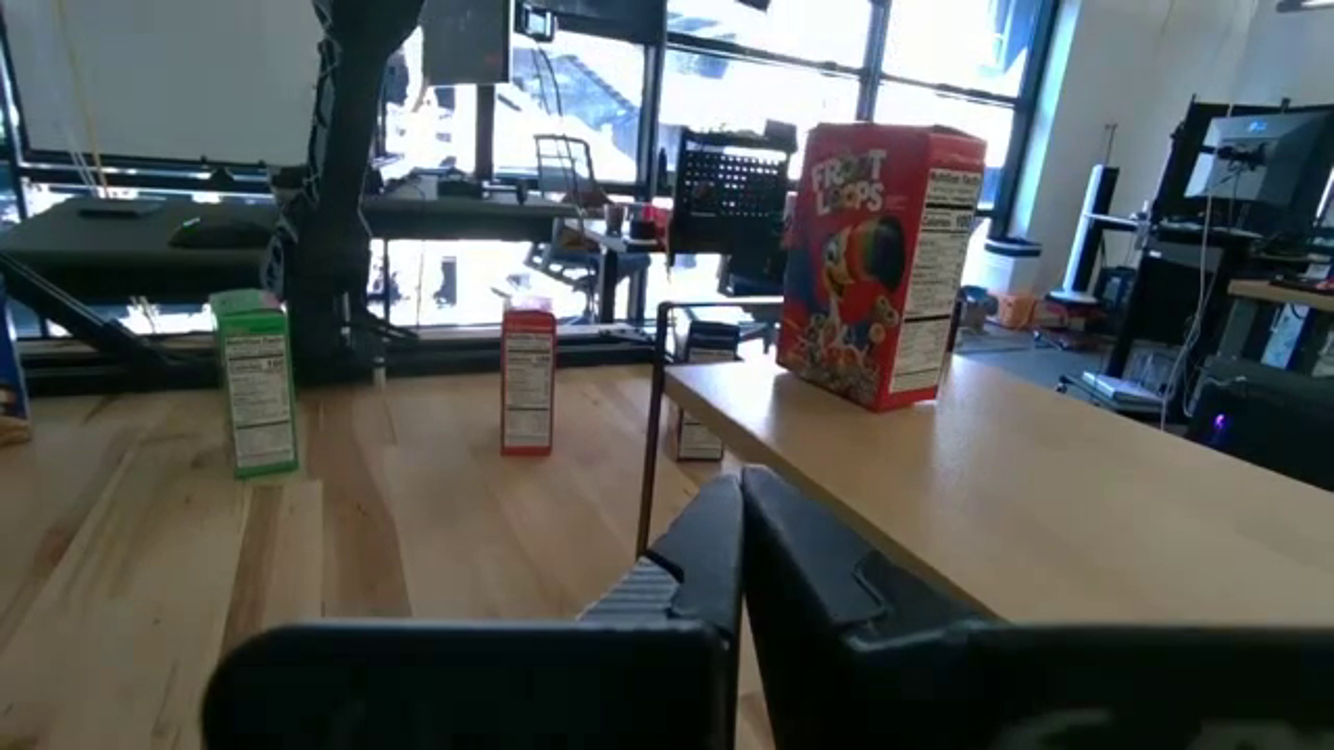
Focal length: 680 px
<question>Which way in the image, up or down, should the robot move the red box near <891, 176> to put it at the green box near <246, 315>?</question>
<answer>down</answer>
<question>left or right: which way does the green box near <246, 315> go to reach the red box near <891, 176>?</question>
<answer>right</answer>
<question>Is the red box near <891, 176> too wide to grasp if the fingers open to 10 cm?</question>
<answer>Nope.</answer>
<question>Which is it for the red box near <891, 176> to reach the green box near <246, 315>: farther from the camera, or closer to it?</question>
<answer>farther</answer>
